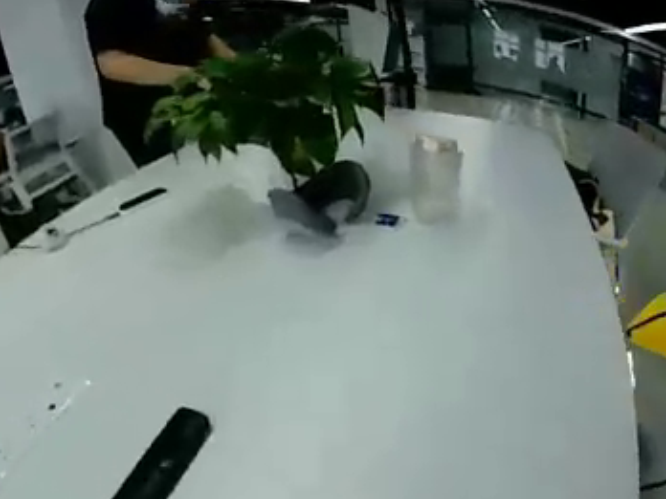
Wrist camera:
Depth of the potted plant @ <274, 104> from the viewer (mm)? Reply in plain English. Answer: In this image, the depth of the potted plant @ <274, 104> is roughly 576 millimeters.
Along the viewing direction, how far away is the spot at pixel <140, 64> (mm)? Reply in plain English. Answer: Seen from the camera, the spot at pixel <140, 64> lies at a depth of 995 millimeters.
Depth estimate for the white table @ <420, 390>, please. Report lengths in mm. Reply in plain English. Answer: The scene depth at the white table @ <420, 390> is 357 millimeters.
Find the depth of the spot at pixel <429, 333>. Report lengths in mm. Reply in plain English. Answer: The spot at pixel <429, 333> has a depth from the camera of 425 millimeters.
